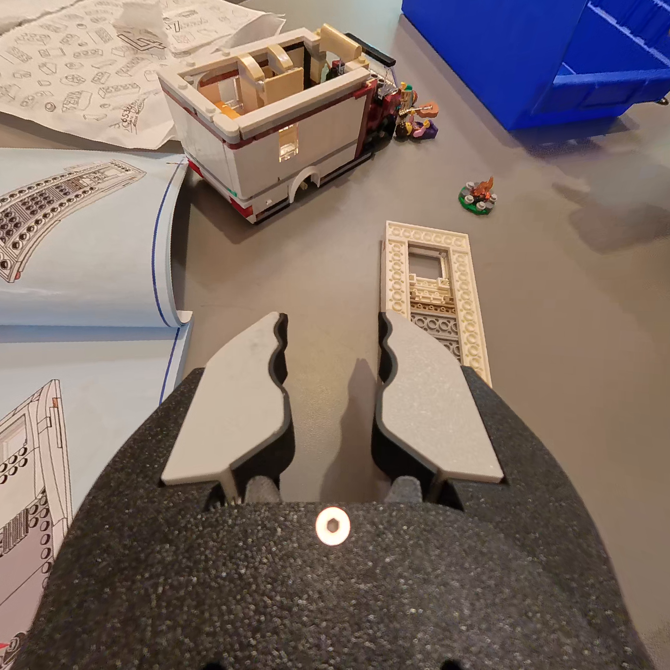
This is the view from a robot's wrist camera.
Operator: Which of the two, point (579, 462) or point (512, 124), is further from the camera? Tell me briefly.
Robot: Of the pair point (579, 462) and point (512, 124), the one farther out is point (512, 124).
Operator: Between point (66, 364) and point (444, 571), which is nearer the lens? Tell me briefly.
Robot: Point (444, 571) and point (66, 364) differ in depth, and the closer of them is point (444, 571).
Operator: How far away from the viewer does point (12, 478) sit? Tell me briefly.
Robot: Along the camera's viewing axis, point (12, 478) is 12.4 centimeters out.
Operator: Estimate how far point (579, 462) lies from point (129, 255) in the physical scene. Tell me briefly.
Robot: Point (579, 462) lies at a distance from point (129, 255) of about 27.4 centimeters.
